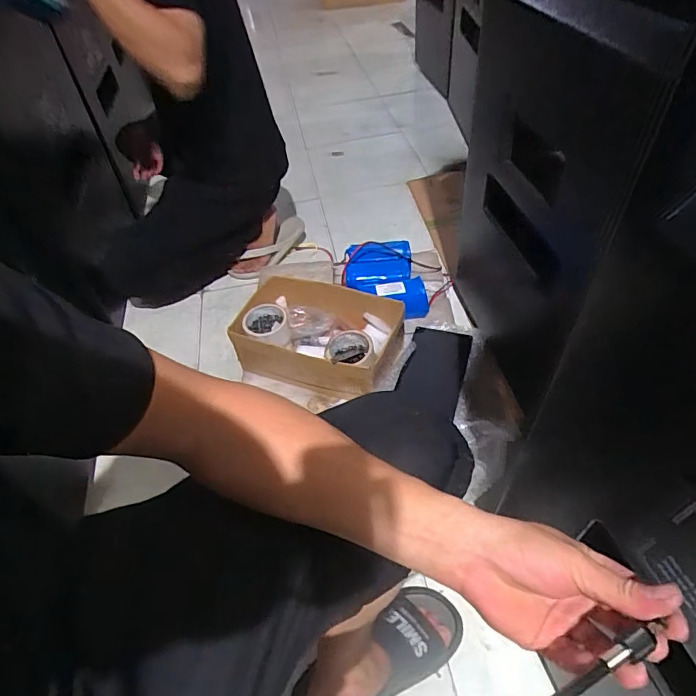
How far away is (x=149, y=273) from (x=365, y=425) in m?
1.204

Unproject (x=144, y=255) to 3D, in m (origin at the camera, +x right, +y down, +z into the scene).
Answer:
(-0.606, -0.277, 1.397)

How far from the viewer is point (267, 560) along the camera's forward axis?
0.386 meters

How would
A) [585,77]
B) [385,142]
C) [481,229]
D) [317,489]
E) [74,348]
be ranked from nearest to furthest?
[74,348] → [317,489] → [585,77] → [481,229] → [385,142]

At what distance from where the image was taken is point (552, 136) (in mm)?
764

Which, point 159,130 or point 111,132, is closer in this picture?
point 159,130

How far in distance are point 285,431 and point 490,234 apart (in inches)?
36.70

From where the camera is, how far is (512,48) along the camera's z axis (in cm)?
70.8

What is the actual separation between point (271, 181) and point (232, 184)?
5.10 inches

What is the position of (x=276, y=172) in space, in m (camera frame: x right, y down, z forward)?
(-0.174, -0.428, 1.145)

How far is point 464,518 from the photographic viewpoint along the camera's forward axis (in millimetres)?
328

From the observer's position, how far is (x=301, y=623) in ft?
1.188

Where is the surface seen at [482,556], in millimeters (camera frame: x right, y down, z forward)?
(90, 140, 313)

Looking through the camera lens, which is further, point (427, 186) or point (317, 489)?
point (427, 186)

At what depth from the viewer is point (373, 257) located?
1082 millimetres

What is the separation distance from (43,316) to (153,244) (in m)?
1.238

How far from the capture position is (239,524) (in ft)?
1.323

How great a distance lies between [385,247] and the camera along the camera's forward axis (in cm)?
111.1

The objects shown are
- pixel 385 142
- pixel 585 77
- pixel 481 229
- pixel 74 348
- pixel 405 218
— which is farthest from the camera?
pixel 385 142

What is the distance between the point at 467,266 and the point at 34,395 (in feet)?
3.663

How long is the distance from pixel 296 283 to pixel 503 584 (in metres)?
0.767

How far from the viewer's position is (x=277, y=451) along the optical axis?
0.344 meters

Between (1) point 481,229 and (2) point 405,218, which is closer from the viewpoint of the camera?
(1) point 481,229
